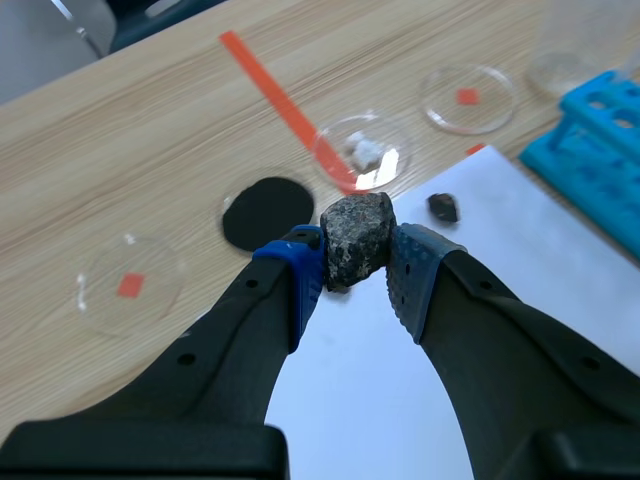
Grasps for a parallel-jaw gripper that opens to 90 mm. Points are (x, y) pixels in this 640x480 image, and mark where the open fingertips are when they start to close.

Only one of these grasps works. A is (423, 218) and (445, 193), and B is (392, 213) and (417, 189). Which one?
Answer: A

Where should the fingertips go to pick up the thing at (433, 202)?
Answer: [[411, 206], [470, 220]]

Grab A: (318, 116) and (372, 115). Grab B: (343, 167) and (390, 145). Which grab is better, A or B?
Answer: B

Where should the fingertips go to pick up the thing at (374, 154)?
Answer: [[333, 151], [390, 152]]

